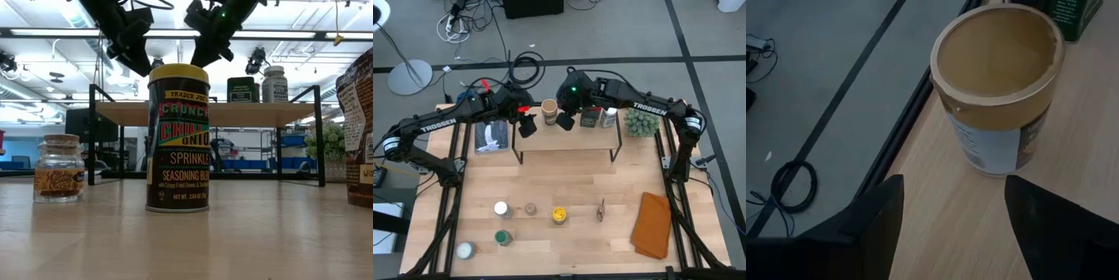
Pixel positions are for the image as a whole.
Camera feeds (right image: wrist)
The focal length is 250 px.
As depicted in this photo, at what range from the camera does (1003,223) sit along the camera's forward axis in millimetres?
179

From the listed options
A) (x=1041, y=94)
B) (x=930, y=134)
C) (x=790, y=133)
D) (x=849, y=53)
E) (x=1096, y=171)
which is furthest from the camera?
(x=849, y=53)

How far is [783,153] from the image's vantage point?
149.6 centimetres

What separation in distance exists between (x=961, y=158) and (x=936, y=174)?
0.03 m

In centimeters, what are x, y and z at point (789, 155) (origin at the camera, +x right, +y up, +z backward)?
(-84.9, -9.0, -147.9)

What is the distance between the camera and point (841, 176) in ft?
4.34

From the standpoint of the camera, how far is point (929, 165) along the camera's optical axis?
8.39 inches

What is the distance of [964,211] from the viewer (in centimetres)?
19.0

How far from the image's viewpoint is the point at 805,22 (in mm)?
2014

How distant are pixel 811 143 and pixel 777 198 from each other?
34.9cm

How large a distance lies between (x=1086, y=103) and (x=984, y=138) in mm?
122

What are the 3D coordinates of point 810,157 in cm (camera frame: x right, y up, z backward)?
(-70.2, -10.0, -143.5)

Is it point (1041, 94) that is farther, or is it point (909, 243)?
point (909, 243)

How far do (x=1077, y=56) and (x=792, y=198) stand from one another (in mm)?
1489

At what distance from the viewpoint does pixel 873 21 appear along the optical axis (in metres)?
1.80

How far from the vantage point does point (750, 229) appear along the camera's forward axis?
4.402 ft

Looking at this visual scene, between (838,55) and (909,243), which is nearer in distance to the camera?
(909,243)
